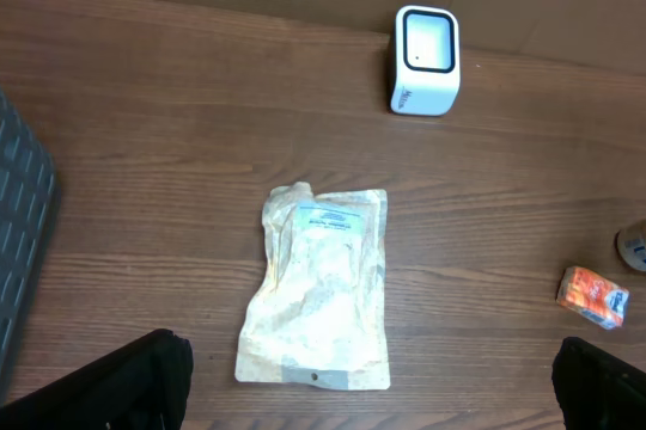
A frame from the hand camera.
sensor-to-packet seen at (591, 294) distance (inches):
18.9
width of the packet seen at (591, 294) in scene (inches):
2.1
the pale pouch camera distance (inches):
15.6
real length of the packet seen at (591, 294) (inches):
3.3
